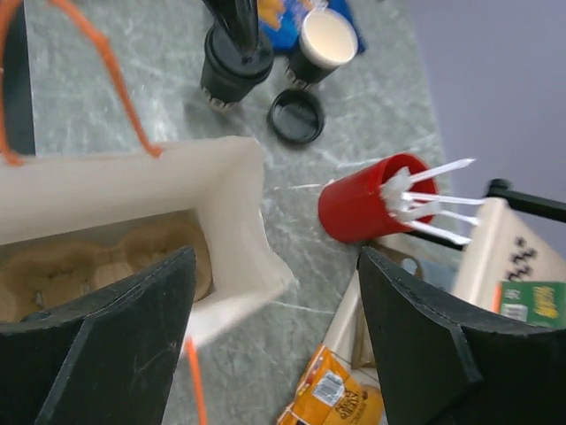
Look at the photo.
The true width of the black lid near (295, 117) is 0.091 m.
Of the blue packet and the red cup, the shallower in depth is the red cup.
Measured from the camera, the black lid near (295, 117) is 0.574 m away.
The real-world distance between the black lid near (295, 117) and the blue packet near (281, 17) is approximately 0.179 m.
